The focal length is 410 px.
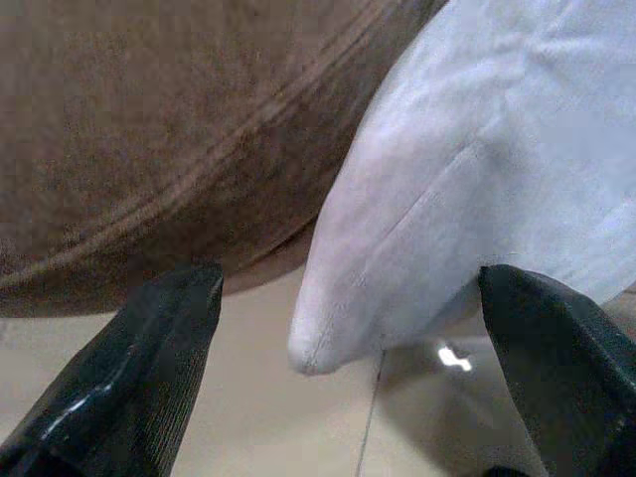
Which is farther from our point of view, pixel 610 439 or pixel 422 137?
pixel 422 137

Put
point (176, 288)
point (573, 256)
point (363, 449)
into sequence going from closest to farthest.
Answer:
point (176, 288), point (573, 256), point (363, 449)

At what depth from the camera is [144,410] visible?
0.213ft

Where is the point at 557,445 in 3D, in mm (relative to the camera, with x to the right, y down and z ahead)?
(43, 37, 73)

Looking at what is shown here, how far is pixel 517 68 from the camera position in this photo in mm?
90

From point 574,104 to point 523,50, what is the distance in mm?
19

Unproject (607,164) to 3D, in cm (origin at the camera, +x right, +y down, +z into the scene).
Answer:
(7.5, -2.0, 10.4)

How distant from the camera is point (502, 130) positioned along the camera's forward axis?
0.294 ft

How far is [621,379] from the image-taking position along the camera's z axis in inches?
2.41

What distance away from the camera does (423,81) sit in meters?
0.095

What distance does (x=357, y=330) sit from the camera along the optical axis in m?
0.100

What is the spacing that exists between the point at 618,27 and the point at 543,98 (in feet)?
0.081

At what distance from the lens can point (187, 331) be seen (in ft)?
0.248

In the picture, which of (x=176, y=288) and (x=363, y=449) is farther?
(x=363, y=449)

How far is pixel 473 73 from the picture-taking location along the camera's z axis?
91 millimetres

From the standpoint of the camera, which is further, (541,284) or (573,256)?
(573,256)

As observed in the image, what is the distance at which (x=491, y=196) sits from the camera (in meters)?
0.095

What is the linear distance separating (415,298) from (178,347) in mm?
56

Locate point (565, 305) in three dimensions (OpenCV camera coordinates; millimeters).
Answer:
(46, 12, 76)

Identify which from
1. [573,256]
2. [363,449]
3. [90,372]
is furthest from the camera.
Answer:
[363,449]

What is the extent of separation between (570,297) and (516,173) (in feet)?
0.103

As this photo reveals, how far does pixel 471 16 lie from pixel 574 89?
30 mm

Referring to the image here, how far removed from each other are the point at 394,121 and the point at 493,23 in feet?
0.106
